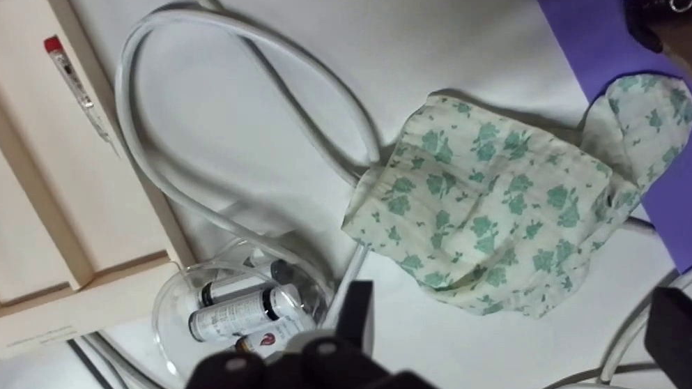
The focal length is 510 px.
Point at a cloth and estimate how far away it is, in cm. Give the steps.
Pixel: (485, 207)
Edge pixels: (430, 94), (613, 232)
Size in the image = sqrt((613 - 430)^2 + (232 - 94)^2) = 229 px
Real size: about 15.9 cm
Distance = focal length * real size / size in the image = 510 * 15.9 / 229 = 35.4 cm
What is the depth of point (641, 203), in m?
0.367
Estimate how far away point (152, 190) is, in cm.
39.3
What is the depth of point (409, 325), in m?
0.428
